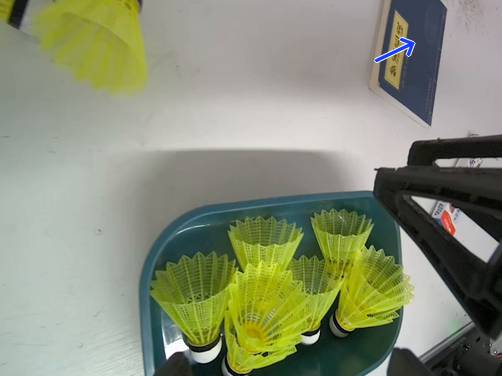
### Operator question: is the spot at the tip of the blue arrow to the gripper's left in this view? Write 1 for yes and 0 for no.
0

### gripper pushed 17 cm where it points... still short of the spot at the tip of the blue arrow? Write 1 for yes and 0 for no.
1

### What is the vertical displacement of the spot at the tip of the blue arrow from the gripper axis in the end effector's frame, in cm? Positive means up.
+9.3

